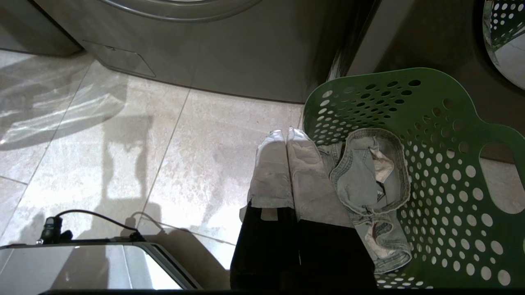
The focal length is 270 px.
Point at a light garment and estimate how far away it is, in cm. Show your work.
Location: (365, 166)
Edge pixels: (352, 132), (410, 260)
Size in the image = sqrt((410 - 352)**2 + (260 - 132)**2) = 141 px
Real size ~ 31.3 cm
Depth = focal length * real size / size in the image = 270 * 31.3 / 141 = 59.9 cm
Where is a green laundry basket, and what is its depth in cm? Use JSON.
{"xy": [411, 101], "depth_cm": 50.4}
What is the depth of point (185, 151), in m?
0.73
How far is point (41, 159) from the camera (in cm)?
72.9
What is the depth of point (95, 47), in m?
0.68
